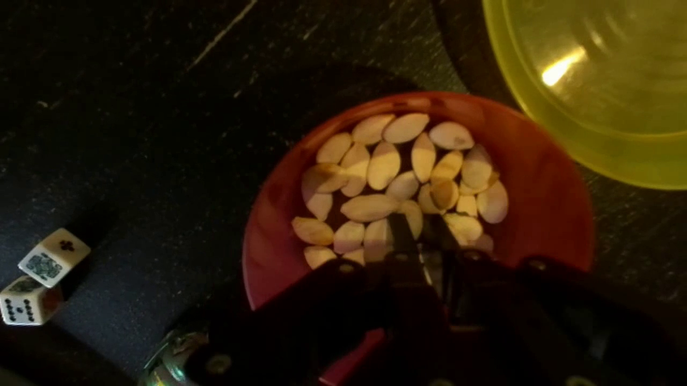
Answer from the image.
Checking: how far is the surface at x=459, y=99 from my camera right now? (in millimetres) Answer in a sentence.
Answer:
The camera is separated from the surface at x=459, y=99 by 141 mm.
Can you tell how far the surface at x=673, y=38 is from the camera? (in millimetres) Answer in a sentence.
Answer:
The z-distance from the camera to the surface at x=673, y=38 is 153 mm.
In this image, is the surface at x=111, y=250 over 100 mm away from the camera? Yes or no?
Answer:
Yes
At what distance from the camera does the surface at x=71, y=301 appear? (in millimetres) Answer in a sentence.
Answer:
The depth at the surface at x=71, y=301 is 185 mm.
